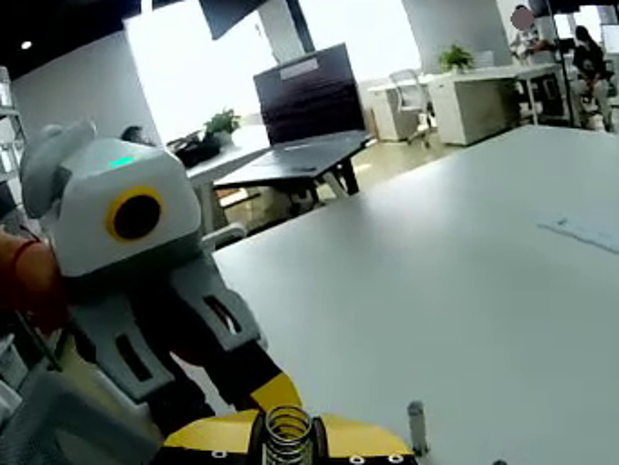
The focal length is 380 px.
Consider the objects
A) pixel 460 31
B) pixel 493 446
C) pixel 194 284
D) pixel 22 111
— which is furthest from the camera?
pixel 460 31

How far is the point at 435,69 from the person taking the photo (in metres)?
4.839

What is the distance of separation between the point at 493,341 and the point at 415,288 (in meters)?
0.143

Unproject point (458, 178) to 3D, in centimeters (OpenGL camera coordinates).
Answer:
(33.0, 11.8, -79.8)

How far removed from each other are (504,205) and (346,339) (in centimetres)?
39.7

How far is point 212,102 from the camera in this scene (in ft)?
13.038

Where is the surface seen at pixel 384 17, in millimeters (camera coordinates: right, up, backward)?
(1050, 2846, -4469)

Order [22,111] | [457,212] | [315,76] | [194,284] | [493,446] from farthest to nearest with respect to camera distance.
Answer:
[22,111] > [315,76] > [457,212] > [493,446] > [194,284]

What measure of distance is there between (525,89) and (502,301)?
4097mm

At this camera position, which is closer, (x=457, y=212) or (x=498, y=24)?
(x=457, y=212)

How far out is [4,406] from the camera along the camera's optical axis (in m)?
0.204

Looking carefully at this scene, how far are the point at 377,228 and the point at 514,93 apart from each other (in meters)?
4.081

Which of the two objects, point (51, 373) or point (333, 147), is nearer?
point (51, 373)

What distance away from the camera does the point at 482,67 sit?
410.7cm

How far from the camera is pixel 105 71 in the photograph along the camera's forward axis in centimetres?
348.3

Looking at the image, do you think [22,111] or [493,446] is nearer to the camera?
[493,446]

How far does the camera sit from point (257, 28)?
3.926m

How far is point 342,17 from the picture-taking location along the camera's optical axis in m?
4.314

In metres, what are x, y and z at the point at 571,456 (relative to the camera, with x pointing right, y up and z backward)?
(0.200, -0.165, -0.201)

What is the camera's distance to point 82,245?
14.2 centimetres

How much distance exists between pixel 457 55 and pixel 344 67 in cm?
383.8

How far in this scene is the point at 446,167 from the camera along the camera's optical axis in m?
0.887

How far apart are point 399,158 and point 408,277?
11.849 ft
